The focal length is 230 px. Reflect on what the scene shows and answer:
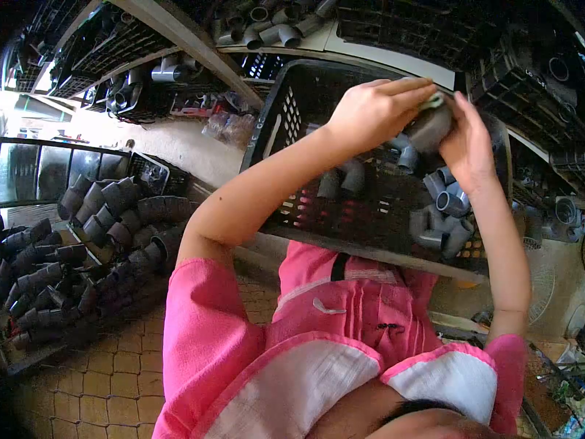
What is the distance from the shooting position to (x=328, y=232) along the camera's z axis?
466 millimetres

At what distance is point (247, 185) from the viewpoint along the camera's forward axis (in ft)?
0.85

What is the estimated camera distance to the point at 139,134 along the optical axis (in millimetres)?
1409

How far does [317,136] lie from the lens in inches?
10.22

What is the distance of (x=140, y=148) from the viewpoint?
144.0 cm

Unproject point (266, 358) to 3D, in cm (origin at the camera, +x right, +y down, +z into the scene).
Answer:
(-2.2, 10.9, 15.1)

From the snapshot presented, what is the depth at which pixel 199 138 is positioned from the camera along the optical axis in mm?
1255

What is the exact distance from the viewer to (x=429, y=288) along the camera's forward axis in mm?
432

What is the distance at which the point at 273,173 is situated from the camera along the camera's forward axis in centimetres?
26.2

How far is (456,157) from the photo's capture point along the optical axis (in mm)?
234
